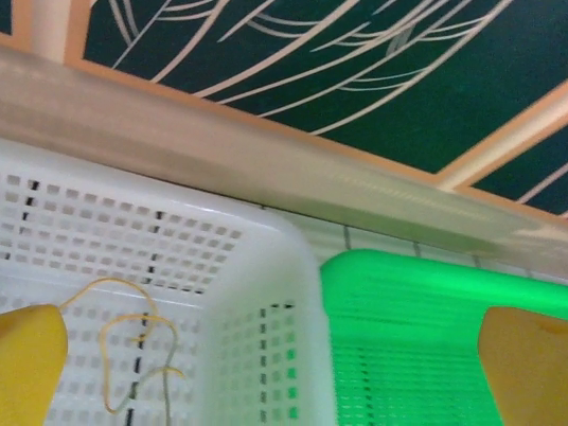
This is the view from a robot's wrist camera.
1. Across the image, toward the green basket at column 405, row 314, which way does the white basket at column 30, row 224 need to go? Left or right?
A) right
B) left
A)
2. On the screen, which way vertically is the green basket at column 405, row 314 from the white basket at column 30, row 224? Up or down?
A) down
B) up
A)
